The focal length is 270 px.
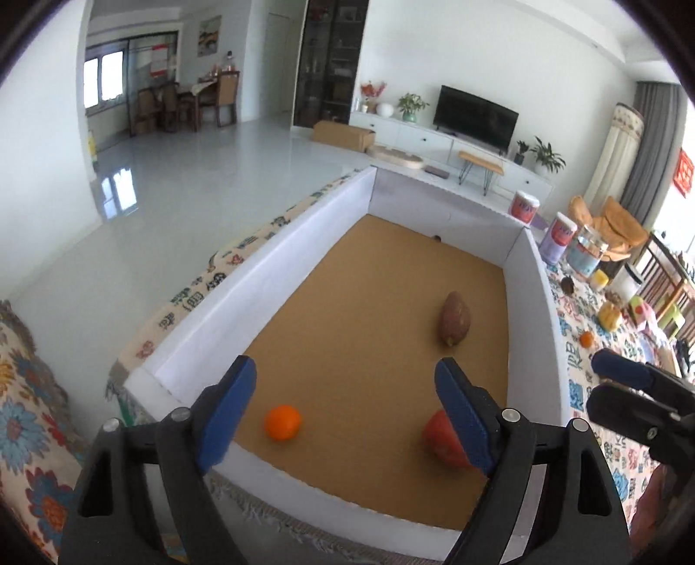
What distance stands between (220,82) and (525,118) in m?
3.823

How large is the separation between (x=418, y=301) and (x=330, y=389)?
16.7 centimetres

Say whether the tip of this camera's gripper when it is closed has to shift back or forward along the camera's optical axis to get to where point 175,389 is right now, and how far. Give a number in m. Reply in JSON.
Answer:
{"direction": "forward", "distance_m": 0.021}

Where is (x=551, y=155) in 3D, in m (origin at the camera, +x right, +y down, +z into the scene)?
(2.150, -1.372, 1.909)

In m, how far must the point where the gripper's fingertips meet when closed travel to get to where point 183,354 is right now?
0.113

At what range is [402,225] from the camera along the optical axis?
47.3 cm

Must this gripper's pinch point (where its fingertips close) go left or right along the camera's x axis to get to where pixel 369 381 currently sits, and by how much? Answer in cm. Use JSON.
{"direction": "right", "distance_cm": 2.4}

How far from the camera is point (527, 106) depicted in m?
1.789

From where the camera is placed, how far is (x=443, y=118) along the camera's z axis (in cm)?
229.2

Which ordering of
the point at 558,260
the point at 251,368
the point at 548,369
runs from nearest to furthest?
the point at 251,368
the point at 548,369
the point at 558,260

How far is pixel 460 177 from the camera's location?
7.936 ft

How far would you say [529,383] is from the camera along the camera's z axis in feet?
0.669

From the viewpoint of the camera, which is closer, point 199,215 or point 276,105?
point 199,215

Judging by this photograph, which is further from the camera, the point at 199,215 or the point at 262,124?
the point at 262,124

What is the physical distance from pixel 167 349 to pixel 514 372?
32.9 cm

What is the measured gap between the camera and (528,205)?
46.3cm

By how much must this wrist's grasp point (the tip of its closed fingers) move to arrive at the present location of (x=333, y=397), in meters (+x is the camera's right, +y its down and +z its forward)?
(-0.009, 0.066, 0.100)

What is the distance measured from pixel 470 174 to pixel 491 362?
269.2 centimetres

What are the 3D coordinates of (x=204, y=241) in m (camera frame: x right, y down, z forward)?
(-0.713, -0.236, 1.231)

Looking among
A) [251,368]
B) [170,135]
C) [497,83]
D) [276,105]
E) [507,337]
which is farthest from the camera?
[276,105]

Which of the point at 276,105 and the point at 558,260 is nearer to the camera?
the point at 558,260

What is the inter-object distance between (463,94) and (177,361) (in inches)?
120.94

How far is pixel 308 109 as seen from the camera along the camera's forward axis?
2.745 m

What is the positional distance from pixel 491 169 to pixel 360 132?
1348 millimetres

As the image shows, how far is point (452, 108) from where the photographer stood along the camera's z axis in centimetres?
217.2

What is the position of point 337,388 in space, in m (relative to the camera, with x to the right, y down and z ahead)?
(-0.006, 0.094, 0.239)

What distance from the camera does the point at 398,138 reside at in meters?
2.528
